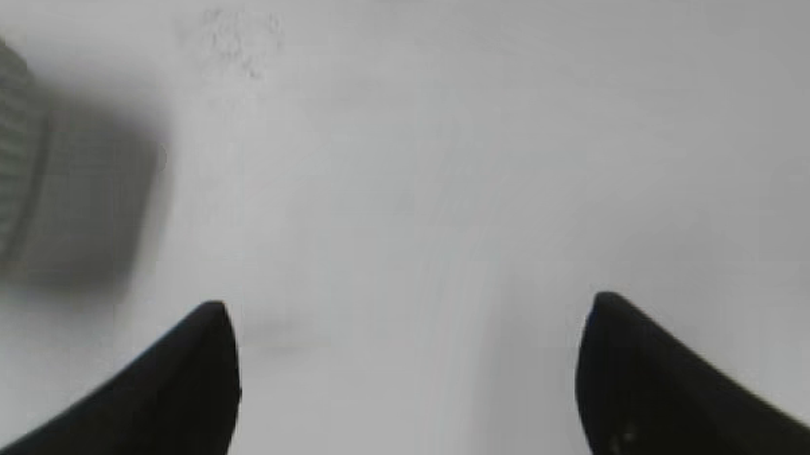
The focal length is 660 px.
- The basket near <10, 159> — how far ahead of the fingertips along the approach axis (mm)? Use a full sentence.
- The gripper's remaining advance to be level with the basket near <10, 159> is 220 mm.
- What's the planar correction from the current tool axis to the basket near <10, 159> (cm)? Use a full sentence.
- To line the gripper up with the basket near <10, 159> in its own frame, it should move 19.6 cm left and 3.9 cm down.
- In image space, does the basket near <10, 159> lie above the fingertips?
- Yes.
